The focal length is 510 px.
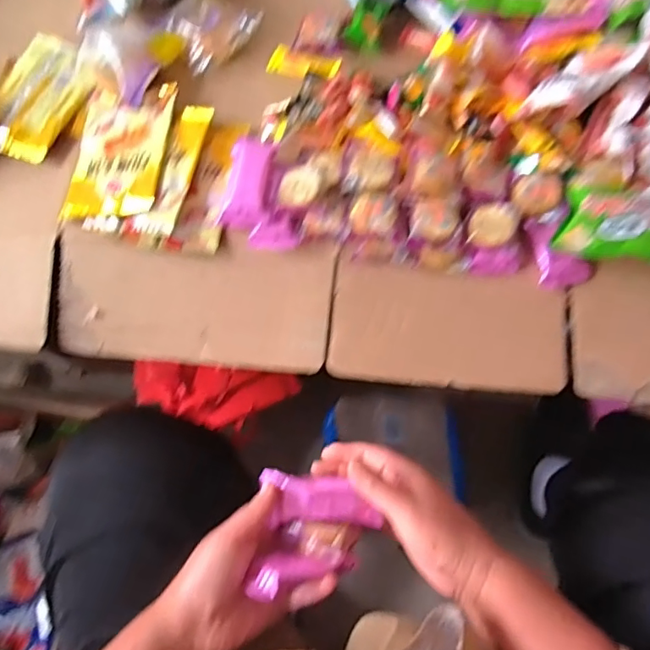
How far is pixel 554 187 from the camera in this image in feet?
1.591

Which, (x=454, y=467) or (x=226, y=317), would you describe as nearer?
(x=226, y=317)

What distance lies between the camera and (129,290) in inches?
20.23

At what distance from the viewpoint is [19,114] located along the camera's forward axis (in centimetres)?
55.5

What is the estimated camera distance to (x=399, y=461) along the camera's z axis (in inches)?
16.50

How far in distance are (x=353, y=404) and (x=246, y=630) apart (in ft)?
1.358

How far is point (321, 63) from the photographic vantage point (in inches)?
21.71

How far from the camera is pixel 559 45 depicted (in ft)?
1.823

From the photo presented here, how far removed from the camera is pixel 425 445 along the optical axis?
2.472ft

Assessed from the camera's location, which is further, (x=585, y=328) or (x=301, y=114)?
(x=301, y=114)

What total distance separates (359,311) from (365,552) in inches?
19.07

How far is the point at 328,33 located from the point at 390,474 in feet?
1.558

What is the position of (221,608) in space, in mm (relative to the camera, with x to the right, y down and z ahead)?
(-77, 210, 379)

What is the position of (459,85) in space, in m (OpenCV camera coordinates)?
(0.145, -0.258, 0.548)

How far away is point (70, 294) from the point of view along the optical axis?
520 mm

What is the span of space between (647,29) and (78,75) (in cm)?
59.7

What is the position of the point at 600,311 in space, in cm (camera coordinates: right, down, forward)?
(26.3, -1.3, 48.7)

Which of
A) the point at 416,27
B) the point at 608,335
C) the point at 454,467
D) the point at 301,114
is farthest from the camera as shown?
the point at 454,467

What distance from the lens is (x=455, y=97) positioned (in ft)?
1.789

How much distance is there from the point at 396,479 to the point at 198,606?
0.575ft

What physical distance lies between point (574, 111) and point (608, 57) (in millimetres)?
122

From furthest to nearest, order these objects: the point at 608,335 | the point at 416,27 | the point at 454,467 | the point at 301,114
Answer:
the point at 454,467, the point at 416,27, the point at 301,114, the point at 608,335
